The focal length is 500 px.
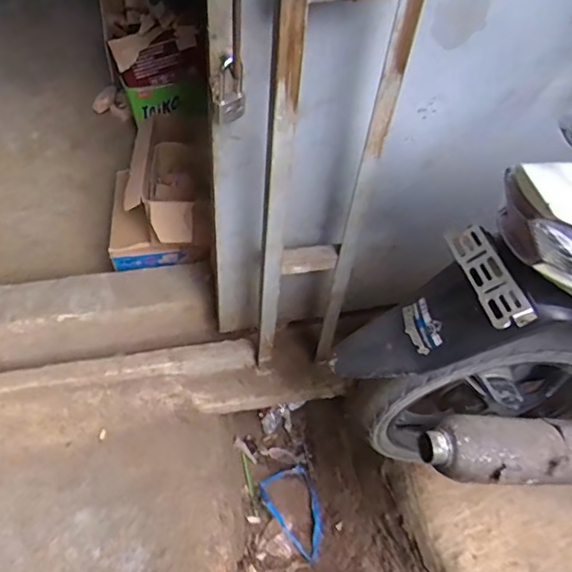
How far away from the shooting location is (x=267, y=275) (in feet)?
3.795

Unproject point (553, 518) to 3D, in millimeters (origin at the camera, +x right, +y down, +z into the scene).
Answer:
(613, 532, 1289)

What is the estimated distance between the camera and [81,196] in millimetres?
1993

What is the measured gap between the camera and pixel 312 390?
5.089ft

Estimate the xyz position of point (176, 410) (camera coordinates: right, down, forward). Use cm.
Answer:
(-31.3, 34.6, 142.8)

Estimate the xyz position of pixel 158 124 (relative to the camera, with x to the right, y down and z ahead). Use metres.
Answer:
(-0.505, -0.637, 1.905)

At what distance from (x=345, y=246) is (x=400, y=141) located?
10.10 inches

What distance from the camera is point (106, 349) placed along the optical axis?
1.439 meters

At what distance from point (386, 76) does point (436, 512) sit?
0.993 m

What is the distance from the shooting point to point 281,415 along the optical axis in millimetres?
1725

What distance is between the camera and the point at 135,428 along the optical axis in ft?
4.515

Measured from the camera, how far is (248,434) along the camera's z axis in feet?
5.362

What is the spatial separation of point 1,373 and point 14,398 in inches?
3.17

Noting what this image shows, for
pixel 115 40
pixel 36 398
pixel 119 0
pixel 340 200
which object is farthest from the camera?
pixel 119 0

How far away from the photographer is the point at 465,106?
104.3cm

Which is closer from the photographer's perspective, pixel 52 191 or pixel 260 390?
pixel 260 390

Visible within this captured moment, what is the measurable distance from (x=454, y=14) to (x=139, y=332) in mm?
1116

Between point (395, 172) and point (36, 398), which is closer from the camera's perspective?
point (395, 172)

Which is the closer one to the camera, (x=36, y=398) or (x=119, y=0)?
(x=36, y=398)

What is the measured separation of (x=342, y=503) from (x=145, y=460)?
57.4 centimetres

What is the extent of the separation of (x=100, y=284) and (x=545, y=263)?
119.1 centimetres

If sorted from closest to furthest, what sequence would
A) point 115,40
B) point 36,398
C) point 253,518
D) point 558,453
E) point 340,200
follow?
point 558,453 < point 340,200 < point 36,398 < point 253,518 < point 115,40

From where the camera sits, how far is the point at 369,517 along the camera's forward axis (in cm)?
142.3
